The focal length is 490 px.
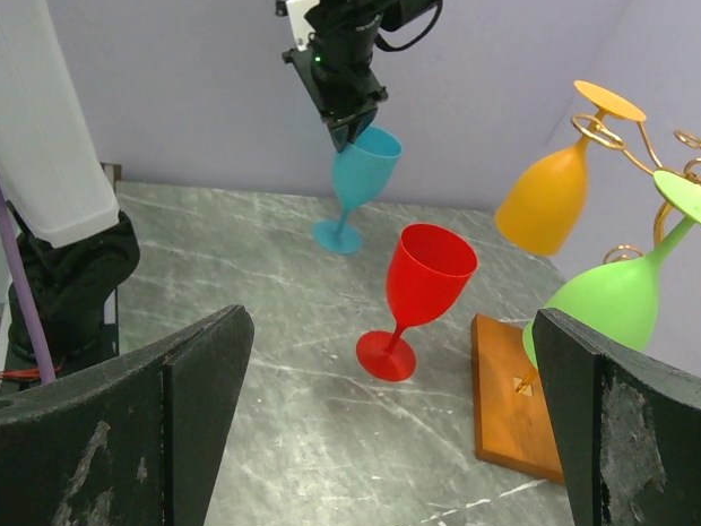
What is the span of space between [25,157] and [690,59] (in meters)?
0.814

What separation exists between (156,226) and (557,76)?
0.681 meters

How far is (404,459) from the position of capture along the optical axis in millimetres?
487

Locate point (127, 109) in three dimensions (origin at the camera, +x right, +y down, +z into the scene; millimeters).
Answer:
(-275, -191, 642)

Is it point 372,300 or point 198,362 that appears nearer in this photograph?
point 198,362

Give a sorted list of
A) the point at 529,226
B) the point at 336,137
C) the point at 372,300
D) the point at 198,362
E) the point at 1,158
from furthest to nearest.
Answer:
the point at 372,300 > the point at 336,137 > the point at 529,226 > the point at 1,158 > the point at 198,362

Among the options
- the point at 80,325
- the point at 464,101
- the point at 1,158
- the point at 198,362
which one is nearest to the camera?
the point at 198,362

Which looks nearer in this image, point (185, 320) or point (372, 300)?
point (185, 320)

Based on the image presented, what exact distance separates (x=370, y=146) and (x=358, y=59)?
0.184 m

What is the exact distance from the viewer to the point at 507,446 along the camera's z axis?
50.9cm

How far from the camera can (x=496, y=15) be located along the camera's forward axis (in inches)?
27.48

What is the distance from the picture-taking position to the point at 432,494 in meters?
0.465

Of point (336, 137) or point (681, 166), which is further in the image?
point (681, 166)

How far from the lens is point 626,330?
335 mm

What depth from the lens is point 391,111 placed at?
758mm

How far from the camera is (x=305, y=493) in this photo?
435mm

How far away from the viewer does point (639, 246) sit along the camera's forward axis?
2.408 feet

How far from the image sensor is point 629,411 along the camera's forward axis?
0.080m

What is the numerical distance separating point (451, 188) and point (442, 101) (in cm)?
18.9

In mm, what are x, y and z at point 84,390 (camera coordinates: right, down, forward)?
(-44, 21, 88)

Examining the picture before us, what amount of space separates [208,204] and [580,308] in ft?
1.693

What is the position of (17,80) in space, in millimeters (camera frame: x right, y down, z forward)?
(-182, -101, 291)

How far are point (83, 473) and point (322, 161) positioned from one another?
729 millimetres
